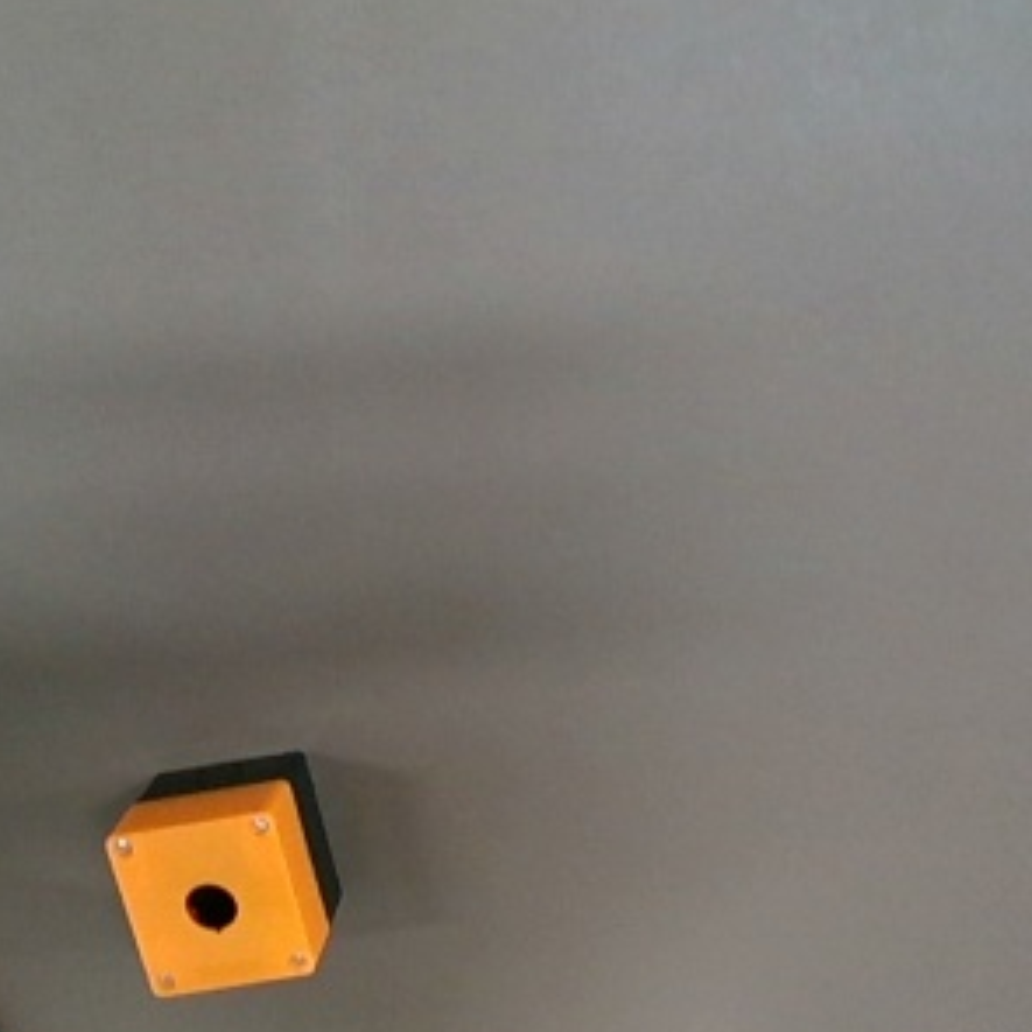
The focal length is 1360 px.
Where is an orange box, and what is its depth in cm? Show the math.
Pixel: (225, 869)
Edge pixels: (198, 769), (251, 979)
Apparent span = sqrt((251 - 198)^2 + (979 - 769)^2) = 217 px
Physical span ≈ 9.5 cm
Distance = focal length * physical span / apparent span = 1360 * 9.5 / 217 = 59.5 cm
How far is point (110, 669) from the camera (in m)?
0.598
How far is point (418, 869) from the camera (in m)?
0.631
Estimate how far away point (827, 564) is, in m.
0.590
